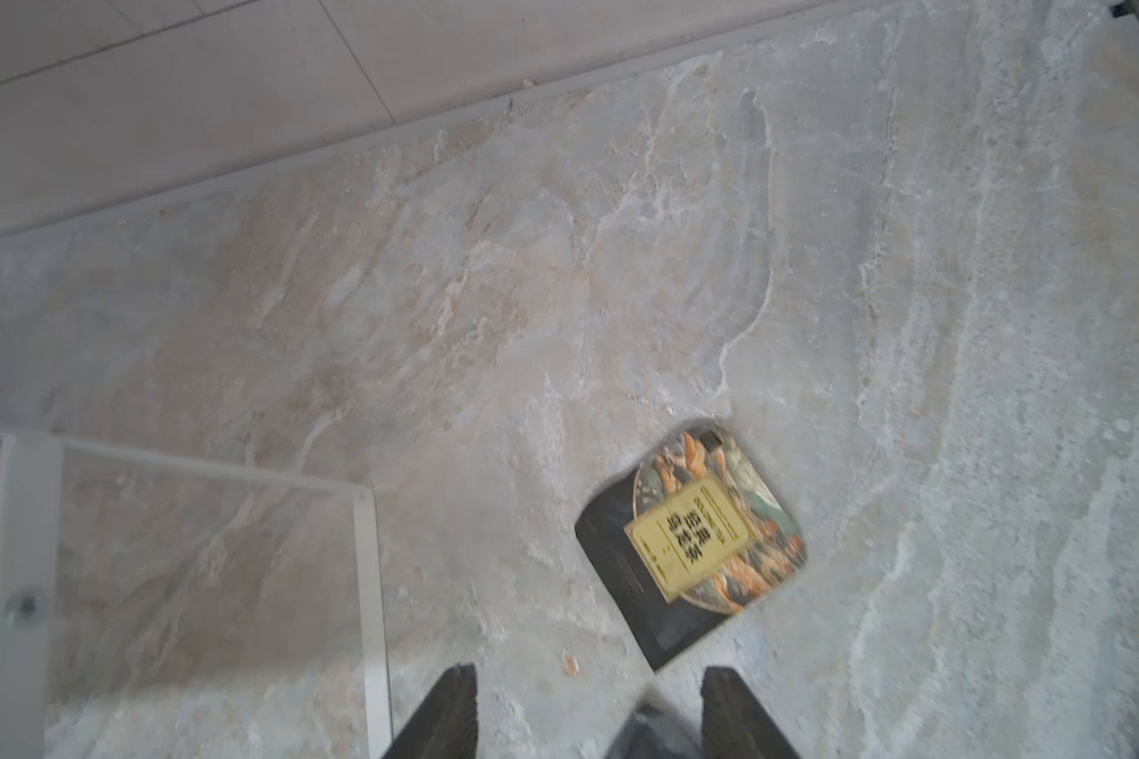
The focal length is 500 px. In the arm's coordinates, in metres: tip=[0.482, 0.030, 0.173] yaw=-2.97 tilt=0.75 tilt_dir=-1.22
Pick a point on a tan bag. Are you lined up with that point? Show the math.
Tan bag: pixel (690, 541)
Going straight down, the gripper lands at: (641, 607)
Error right in the picture ≈ 0.024 m
Error up in the picture ≈ 0.028 m
Picture right, in the arm's axes = (cos(yaw), sin(yaw)) = (cos(-2.97), sin(-2.97)) = (-0.985, -0.171)
Picture up, in the arm's axes = (-sin(yaw), cos(yaw)) = (0.171, -0.985)
Move = error right × picture right + error up × picture up = 0.024 × (-0.985, -0.171) + 0.028 × (0.171, -0.985) = (-0.019, -0.032) m
New position = tip + move = (0.482, 0.030) + (-0.019, -0.032) = (0.463, -0.002) m
Length of the move = √((-0.019)² + (-0.032)²) = 0.037 m
Lined up (within 0.02 m)? 0.037 ≥ 0.02, so no
